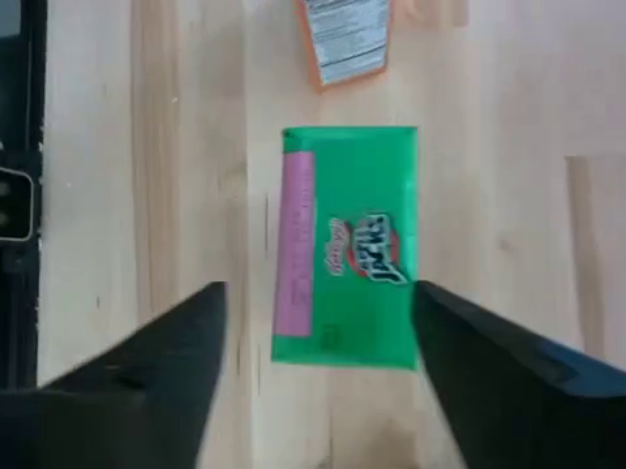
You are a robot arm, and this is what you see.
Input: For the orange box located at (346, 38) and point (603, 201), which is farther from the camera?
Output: Point (603, 201).
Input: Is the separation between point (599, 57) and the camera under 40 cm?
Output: Yep.
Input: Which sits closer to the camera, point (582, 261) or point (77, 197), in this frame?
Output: Point (582, 261).
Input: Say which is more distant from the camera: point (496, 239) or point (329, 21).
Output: Point (496, 239).
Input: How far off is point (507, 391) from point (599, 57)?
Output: About 24.1 cm.
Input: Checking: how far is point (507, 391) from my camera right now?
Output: About 7.0 cm.
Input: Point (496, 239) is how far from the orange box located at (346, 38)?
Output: About 13.1 cm.
